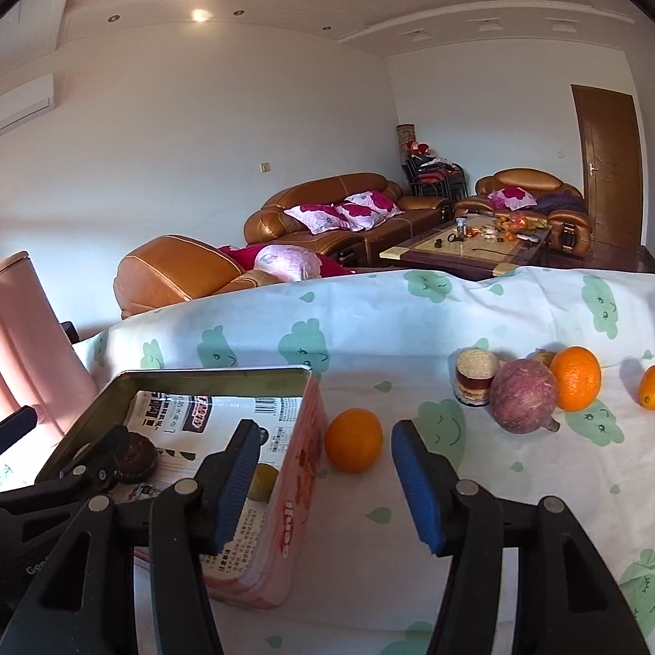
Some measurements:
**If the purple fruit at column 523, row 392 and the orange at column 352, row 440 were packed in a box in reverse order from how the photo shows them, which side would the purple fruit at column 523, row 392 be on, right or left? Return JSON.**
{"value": "left"}

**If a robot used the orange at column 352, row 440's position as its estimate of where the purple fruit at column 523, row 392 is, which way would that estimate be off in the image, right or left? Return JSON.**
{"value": "left"}

